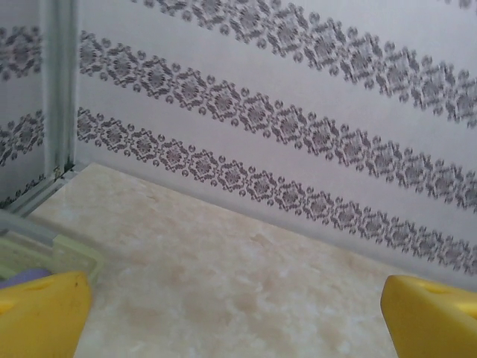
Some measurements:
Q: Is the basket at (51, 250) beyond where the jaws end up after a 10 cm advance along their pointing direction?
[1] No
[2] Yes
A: 2
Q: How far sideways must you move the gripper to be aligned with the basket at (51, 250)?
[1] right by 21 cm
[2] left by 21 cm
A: 2
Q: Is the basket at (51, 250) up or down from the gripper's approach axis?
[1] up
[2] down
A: 2
